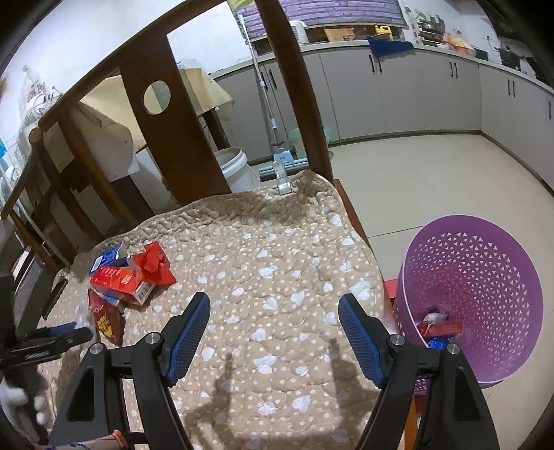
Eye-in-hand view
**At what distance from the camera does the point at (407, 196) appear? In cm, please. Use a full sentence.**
Relative to the camera, the point at (407, 196) sits at a depth of 84.5 cm.

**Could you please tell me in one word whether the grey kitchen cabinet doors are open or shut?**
Shut

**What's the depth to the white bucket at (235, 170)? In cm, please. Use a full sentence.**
The white bucket at (235, 170) appears at a camera distance of 84.0 cm.

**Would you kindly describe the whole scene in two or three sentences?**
A speckled stone-look countertop fills the middle of the view, with a few red and brown packets gathered at its left side and dark gripper fingers reaching in from below. To the right, a round purple container holding a few small items sits lower down, over a pale tiled floor. Behind, there are grey cabinets, a white bucket and a slanted brown wooden railing.

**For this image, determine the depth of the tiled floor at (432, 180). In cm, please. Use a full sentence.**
The camera is separated from the tiled floor at (432, 180) by 86.5 cm.

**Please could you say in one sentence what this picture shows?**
The picture shows a robot gripper's view of a speckled countertop with some packets on it, beside a purple container in a kitchen-like room with grey cabinets.

